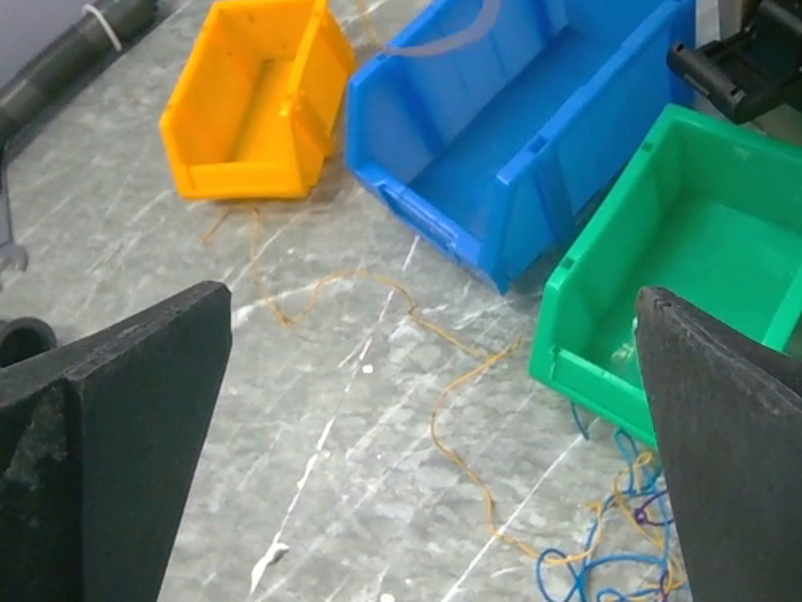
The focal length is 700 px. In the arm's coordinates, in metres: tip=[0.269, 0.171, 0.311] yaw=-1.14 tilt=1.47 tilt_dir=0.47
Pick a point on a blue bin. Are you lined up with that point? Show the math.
Blue bin: at (497, 126)
Where the gripper would land if it went straight down: (609, 536)
Gap right in the picture ≈ -0.053 m
Gap up in the picture ≈ 0.302 m
Picture right, in the arm's axes = (cos(yaw), sin(yaw)) = (cos(-1.14), sin(-1.14)) = (0.418, -0.909)
Picture up, in the arm's axes = (-sin(yaw), cos(yaw)) = (0.909, 0.418)
Move = gap right × picture right + gap up × picture up = -0.053 × (0.418, -0.909) + 0.302 × (0.909, 0.418) = (0.252, 0.174) m
Target = tip + move = (0.269, 0.171) + (0.252, 0.174) = (0.521, 0.345) m
Length of the move = √(0.252² + 0.174²) = 0.306 m
Lined up (within 0.02 m)? 0.306 ≥ 0.02, so no
